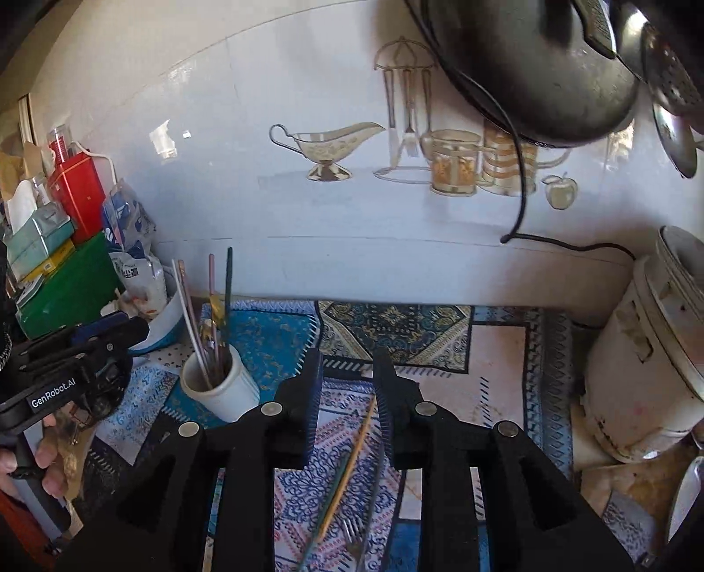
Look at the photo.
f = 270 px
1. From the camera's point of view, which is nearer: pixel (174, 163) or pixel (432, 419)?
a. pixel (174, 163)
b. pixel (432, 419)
b. pixel (432, 419)
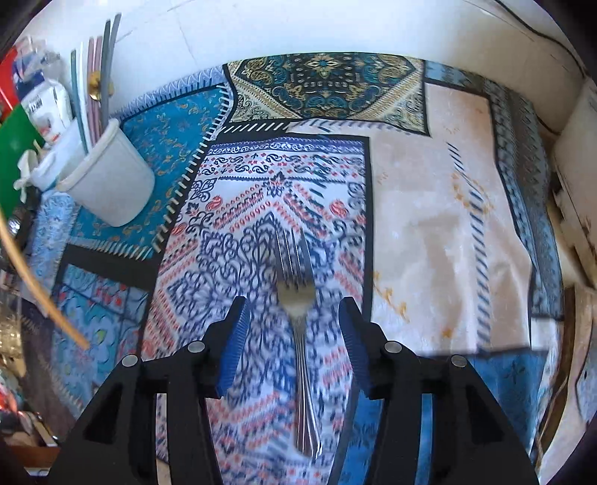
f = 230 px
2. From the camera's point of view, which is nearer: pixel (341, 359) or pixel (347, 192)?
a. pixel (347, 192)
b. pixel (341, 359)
b. pixel (341, 359)
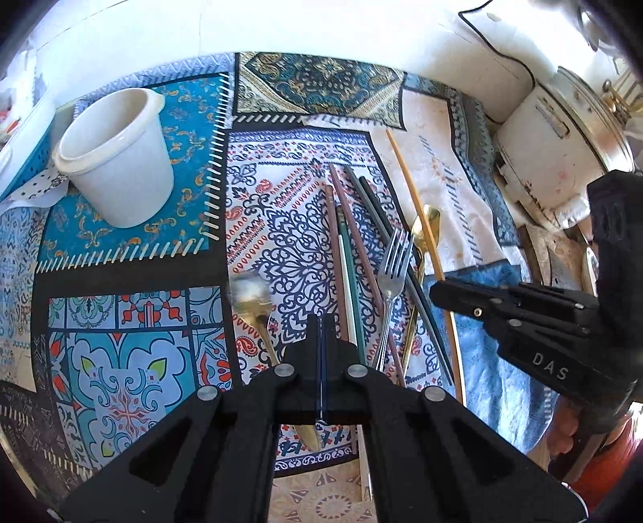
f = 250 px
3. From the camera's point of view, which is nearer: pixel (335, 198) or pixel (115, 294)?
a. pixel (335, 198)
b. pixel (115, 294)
b. pixel (115, 294)
